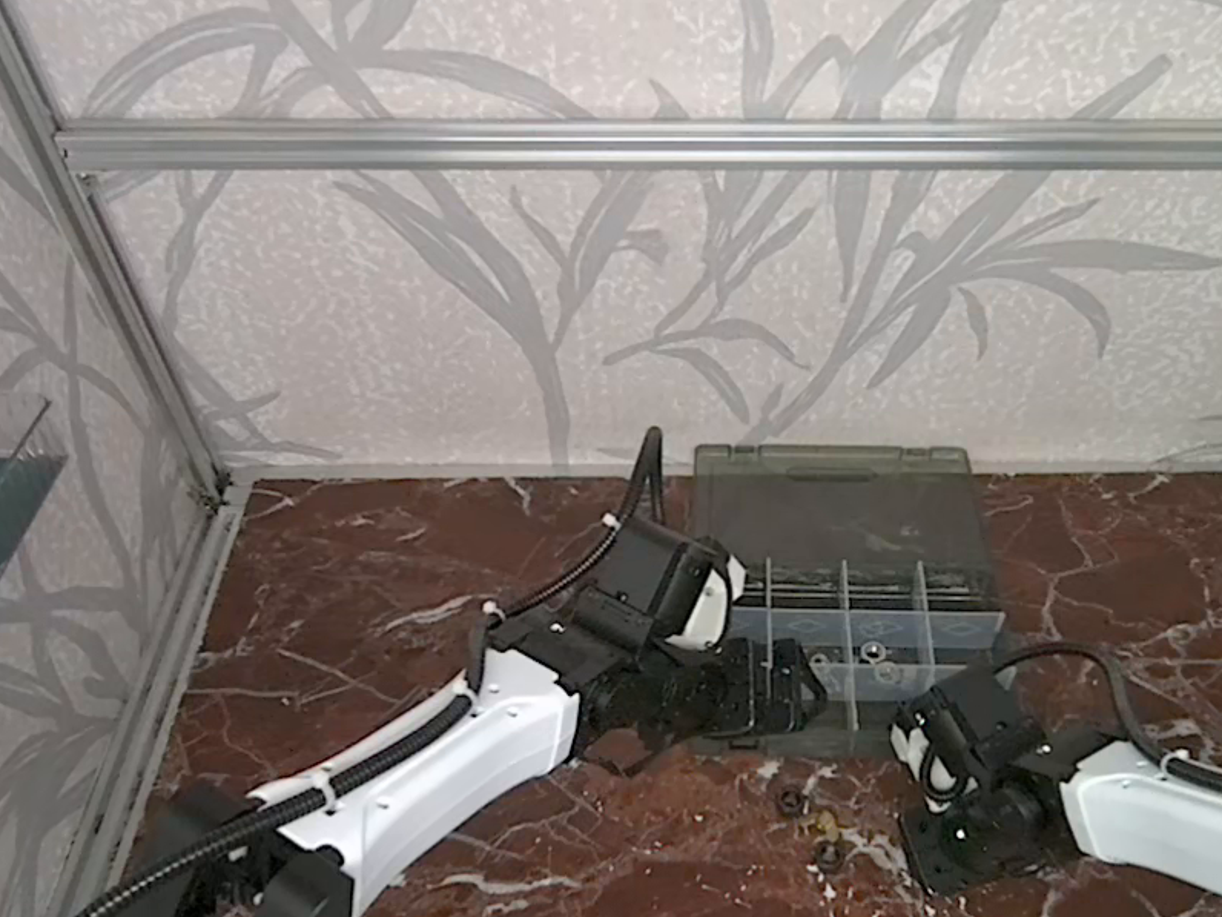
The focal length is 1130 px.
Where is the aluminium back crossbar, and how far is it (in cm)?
(797, 146), 99.0 cm
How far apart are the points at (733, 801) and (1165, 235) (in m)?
0.67
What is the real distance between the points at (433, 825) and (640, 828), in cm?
44.6
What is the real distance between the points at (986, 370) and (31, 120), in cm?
90.2
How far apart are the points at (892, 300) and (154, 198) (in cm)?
69.5
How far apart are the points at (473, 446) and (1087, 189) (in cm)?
68.3
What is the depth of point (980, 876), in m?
0.84
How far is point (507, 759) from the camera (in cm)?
58.6
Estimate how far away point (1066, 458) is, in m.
1.29
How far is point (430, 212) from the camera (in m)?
1.04
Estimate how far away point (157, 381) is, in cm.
113.2
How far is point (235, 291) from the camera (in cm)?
110.1
